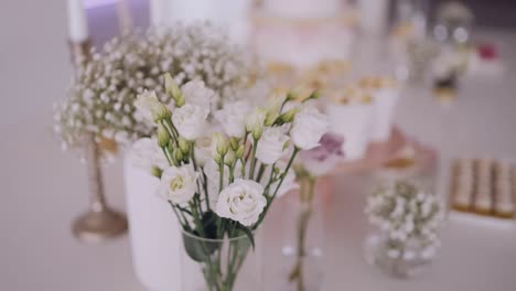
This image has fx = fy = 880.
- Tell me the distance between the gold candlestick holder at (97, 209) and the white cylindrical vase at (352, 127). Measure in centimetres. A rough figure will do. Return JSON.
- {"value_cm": 42}
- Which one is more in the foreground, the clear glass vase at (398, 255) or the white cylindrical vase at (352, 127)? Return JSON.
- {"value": "clear glass vase"}
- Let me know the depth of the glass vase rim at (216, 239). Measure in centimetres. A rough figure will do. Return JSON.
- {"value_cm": 100}
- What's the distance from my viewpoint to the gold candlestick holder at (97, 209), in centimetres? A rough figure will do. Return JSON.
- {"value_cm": 134}
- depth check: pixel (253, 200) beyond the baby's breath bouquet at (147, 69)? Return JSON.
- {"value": false}
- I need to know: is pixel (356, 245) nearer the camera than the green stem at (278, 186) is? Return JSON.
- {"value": false}
